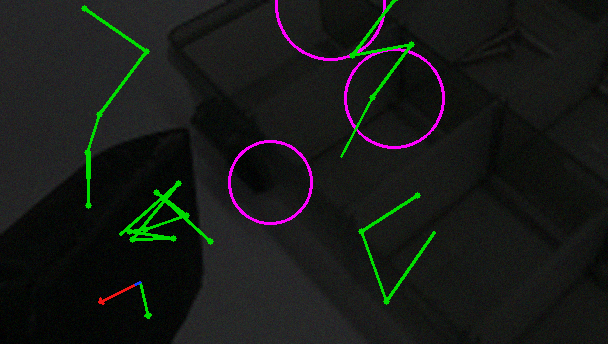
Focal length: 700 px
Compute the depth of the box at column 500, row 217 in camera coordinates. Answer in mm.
235 millimetres.

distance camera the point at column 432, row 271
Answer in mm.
227 millimetres.

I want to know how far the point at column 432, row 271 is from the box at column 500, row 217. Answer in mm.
31 millimetres.

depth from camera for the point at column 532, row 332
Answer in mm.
209 millimetres.

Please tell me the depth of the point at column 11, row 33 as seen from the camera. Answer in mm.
320 millimetres.

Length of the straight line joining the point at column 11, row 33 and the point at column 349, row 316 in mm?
198 millimetres.

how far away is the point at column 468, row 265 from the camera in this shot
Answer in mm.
226 millimetres.

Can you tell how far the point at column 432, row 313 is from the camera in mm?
175 millimetres.

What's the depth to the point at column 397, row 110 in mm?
267 millimetres.

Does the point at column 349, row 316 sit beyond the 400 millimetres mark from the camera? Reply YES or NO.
NO.

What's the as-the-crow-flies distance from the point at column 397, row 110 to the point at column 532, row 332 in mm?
99 millimetres.

